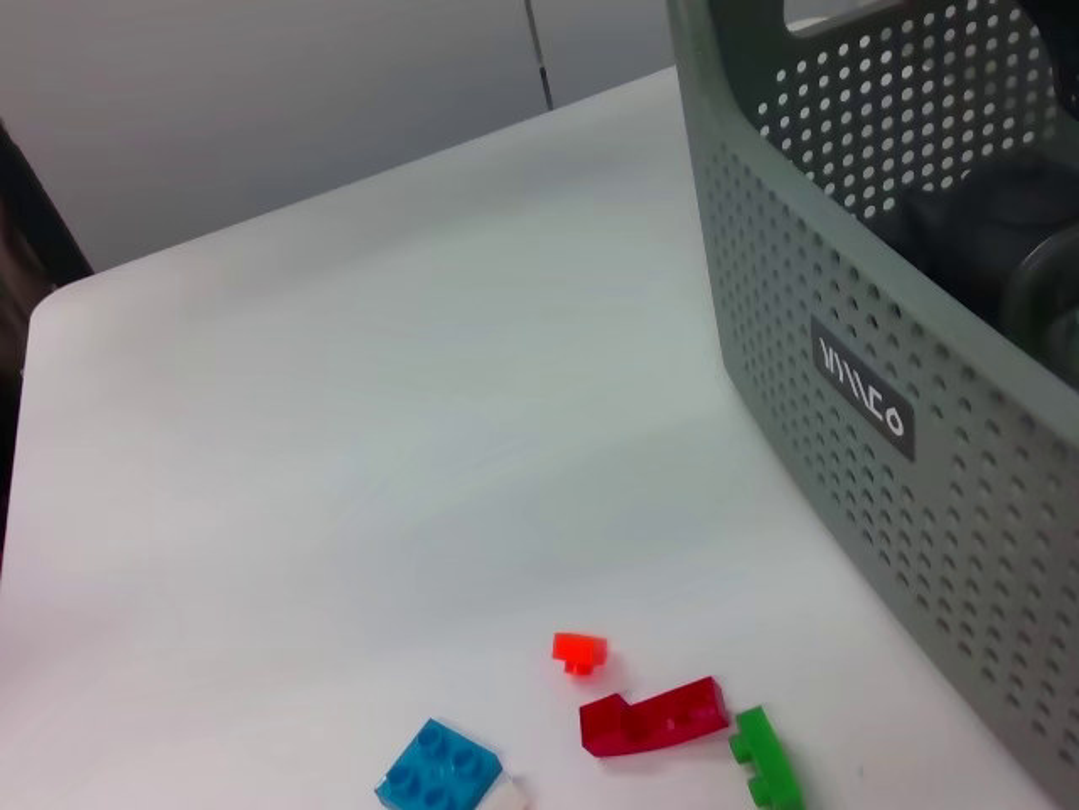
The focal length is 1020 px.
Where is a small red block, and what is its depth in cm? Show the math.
Pixel: (687, 712)
Edges: (581, 731), (724, 706)
Size in pixels = √((724 − 581)² + (731 − 706)²) = 145 px
Actual size ≈ 4.9 cm
Depth = focal length × actual size / size in pixels = 1020 × 4.9 / 145 = 34.5 cm
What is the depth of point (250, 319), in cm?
60.2
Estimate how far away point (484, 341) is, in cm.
53.7
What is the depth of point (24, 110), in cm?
73.1
